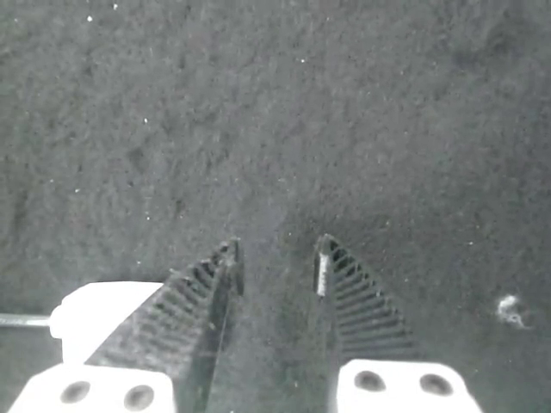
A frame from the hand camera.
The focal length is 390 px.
the point at (510,239) or the point at (169,347) in front: the point at (169,347)
the point at (316,87) depth from viewpoint: 14.9 cm
measured distance the point at (54,38) to the point at (316,87): 10.3 cm
real distance the point at (169,347) to the point at (491,281): 12.2 cm
farther from lens, the point at (163,82) or the point at (343,394): the point at (163,82)
distance from camera to the point at (54,38): 15.3 cm
the point at (491,281) range from camera: 14.8 cm
